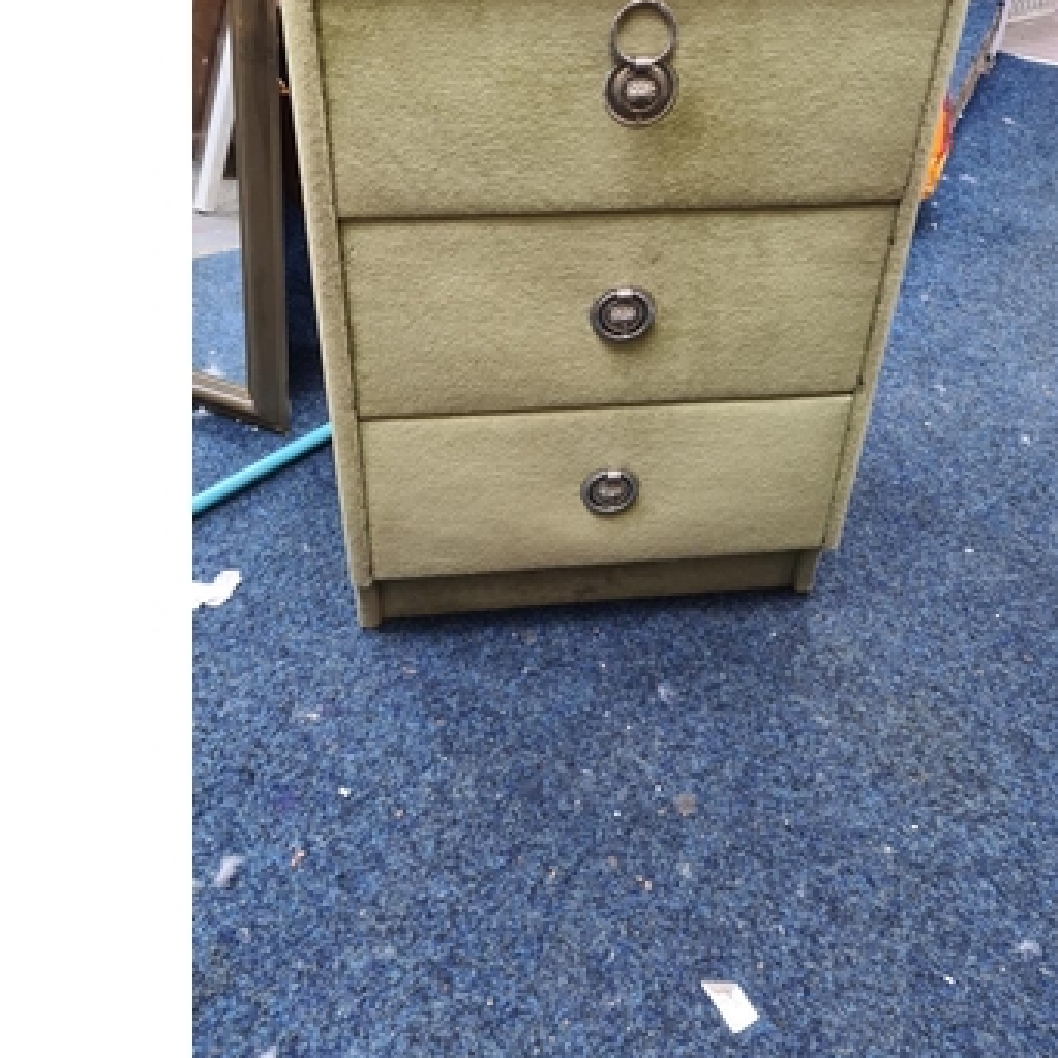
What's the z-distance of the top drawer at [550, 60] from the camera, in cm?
~96.7 cm
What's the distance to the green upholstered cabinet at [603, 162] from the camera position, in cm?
~101.1 cm
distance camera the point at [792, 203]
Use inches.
~41.5 in
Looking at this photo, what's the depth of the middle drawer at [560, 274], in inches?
~41.6 in
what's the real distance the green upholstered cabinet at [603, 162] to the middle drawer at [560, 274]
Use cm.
~8.9 cm
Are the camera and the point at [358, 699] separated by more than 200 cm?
no
